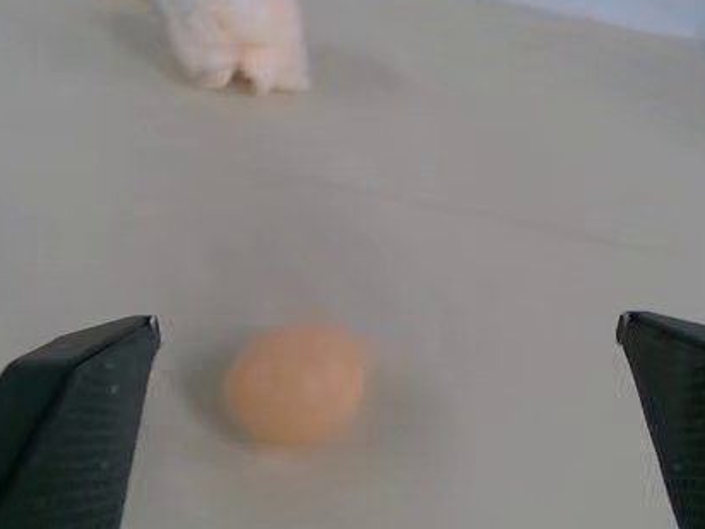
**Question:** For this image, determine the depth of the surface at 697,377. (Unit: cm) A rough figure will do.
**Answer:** 8

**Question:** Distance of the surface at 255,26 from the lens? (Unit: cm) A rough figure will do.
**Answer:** 42

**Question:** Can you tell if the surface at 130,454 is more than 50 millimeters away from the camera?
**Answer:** yes

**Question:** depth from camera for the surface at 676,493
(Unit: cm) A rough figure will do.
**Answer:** 9

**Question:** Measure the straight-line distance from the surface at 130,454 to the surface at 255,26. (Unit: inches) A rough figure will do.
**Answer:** 15

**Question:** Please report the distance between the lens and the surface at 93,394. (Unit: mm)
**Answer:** 78

